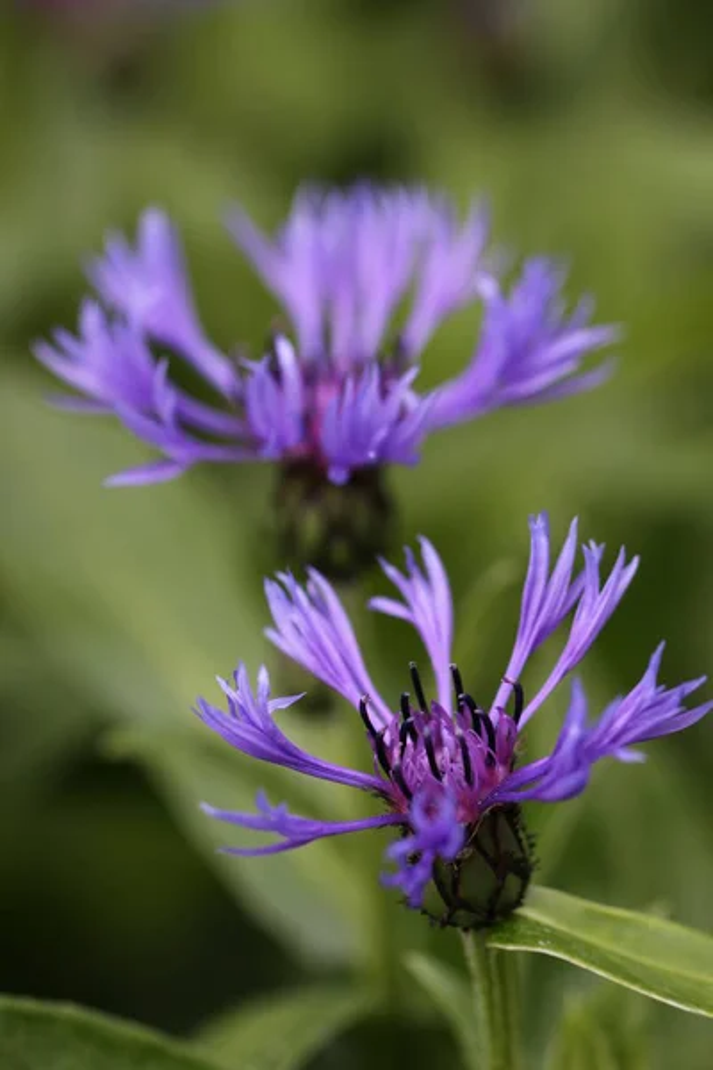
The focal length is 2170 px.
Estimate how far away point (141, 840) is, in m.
0.295
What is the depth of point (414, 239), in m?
0.249
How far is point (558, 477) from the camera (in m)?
0.300
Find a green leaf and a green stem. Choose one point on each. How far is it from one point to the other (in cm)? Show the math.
Green leaf: pixel (257, 883), depth: about 25.2 cm
Green stem: pixel (492, 1004), depth: about 18.7 cm
Difference in the image plane: about 2.3 cm
Depth difference = 25.2 - 18.7 = 6.5 cm
Straight-line distance = sqrt(difference in the image plane^2 + depth difference^2) = sqrt(2.3^2 + 6.5^2) = 6.9 cm
